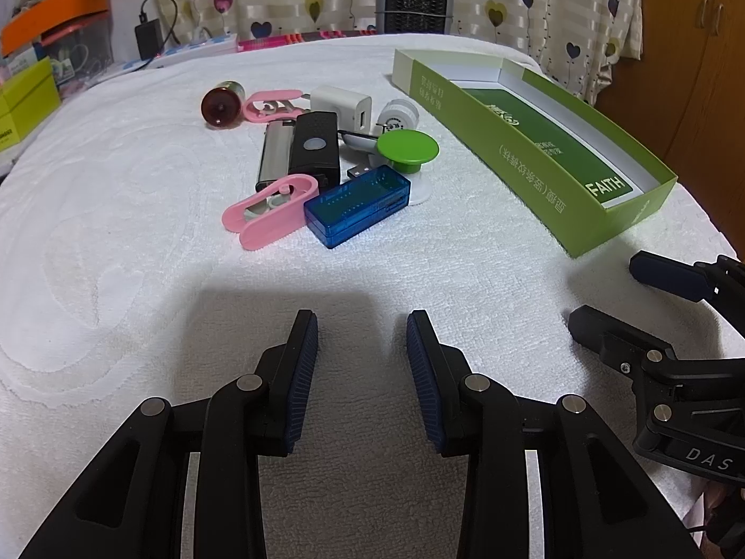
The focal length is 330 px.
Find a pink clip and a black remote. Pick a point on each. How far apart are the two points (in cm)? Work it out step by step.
Pink clip: pixel (270, 218), depth ≈ 14.5 cm
Black remote: pixel (314, 148), depth ≈ 17.6 cm
Offset in the image plane ≈ 4.4 cm
Depth offset = 17.6 − 14.5 = 3.1 cm
Straight-line distance = √(offset in the image plane² + depth offset²) = √(4.4² + 3.1²) = 5.4 cm
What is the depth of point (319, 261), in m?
0.147
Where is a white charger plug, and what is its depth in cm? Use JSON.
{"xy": [342, 112], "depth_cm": 20.6}
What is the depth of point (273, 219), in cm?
14.6
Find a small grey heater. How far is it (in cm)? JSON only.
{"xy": [414, 3], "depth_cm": 39.4}
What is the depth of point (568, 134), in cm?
25.2
